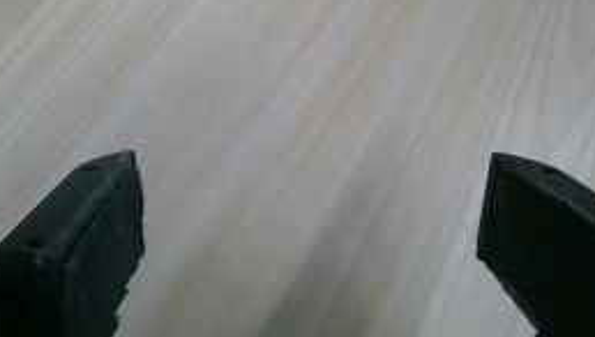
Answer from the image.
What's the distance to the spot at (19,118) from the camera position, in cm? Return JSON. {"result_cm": 13.7}
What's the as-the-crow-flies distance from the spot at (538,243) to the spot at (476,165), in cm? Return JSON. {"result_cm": 7.9}
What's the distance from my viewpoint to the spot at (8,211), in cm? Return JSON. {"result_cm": 12.8}
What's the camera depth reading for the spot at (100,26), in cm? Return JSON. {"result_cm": 15.2}
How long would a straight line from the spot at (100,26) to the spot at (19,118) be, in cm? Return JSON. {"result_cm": 3.8}
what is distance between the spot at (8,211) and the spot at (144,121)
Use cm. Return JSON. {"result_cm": 4.3}
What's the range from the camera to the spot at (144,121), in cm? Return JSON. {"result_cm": 14.3}
